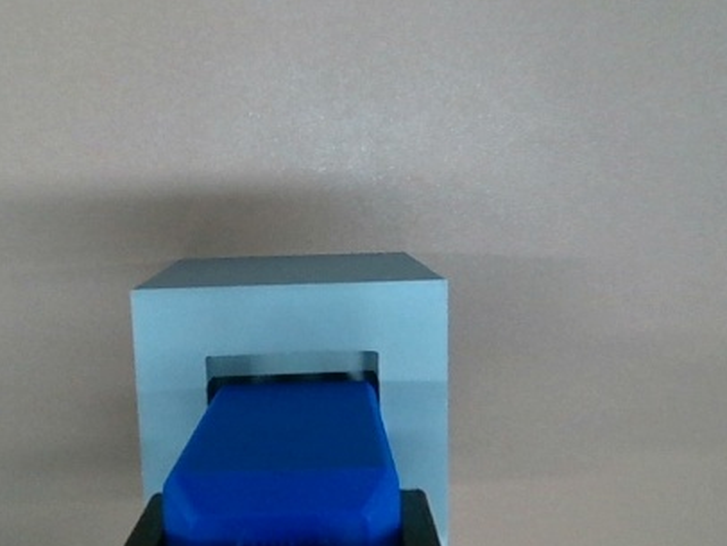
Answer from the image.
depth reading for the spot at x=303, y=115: 0.269 m
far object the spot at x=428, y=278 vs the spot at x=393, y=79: The spot at x=393, y=79
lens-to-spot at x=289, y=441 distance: 0.160 m
